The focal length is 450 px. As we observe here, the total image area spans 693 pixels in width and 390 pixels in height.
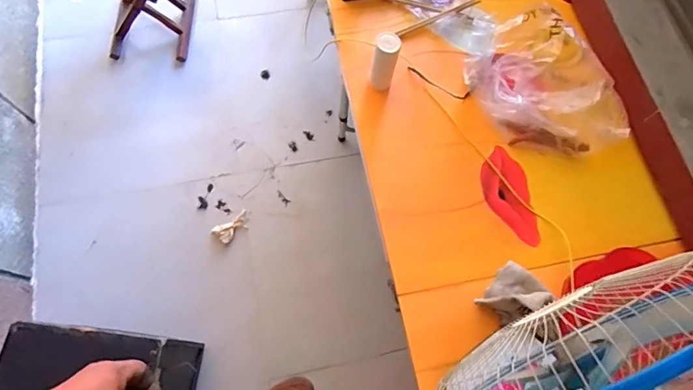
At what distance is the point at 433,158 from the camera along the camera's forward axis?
0.847 m

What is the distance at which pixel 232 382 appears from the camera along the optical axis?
1204mm

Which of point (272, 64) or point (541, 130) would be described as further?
point (272, 64)

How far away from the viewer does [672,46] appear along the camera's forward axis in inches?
32.57

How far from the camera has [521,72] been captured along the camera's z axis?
873 mm

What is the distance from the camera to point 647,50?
834mm

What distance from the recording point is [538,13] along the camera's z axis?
0.860 m

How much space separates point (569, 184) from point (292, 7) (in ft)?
3.563

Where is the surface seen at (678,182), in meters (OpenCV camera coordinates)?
(0.578, -0.022, 0.785)

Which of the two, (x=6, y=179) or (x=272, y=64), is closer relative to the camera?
(x=6, y=179)

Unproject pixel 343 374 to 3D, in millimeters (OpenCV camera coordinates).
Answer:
(-8, 480, 1206)

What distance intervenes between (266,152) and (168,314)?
53.8cm

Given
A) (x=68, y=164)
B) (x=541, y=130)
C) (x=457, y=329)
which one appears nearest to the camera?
(x=457, y=329)

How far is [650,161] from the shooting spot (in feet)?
2.720

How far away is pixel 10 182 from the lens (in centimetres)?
121.6

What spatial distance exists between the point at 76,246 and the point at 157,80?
56.5cm

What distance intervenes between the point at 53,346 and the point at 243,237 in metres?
0.541

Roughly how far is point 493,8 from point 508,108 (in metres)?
0.320

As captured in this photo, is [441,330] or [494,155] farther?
[494,155]

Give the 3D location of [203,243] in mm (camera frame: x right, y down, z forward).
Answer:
(-412, 140, 1301)

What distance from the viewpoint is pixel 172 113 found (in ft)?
4.653

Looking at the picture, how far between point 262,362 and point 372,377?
11.76 inches

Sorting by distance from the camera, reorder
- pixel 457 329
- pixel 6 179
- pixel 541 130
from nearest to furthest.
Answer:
1. pixel 457 329
2. pixel 541 130
3. pixel 6 179
